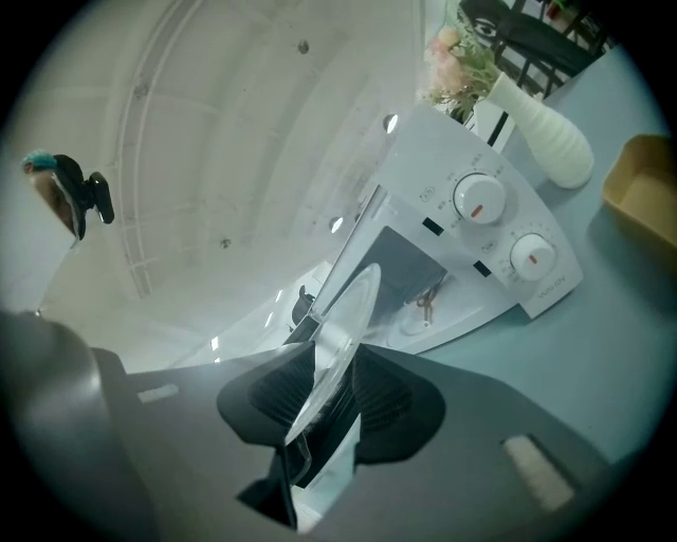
1. How far is the point at (205, 217) beyond the point at (314, 311) as seen from the camera?
Options: 3.2 feet | 5.4 feet | 9.3 feet | 1.9 feet
5.4 feet
2. What's nearer the camera in this picture, the point at (307, 299) or the point at (254, 254)?
Options: the point at (307, 299) | the point at (254, 254)
the point at (307, 299)
3. how far the point at (307, 299) from the point at (378, 324)
Options: 1.5 feet | 3.3 feet | 7.2 feet | 15.6 feet
1.5 feet
4. Depth of the point at (378, 324) from the viewer?
Options: 0.7 feet | 2.8 feet | 1.4 feet
1.4 feet
5. For this image, determine the depth of the point at (212, 227).
Options: 3.2 feet | 34.4 feet | 15.6 feet | 7.1 feet
7.1 feet
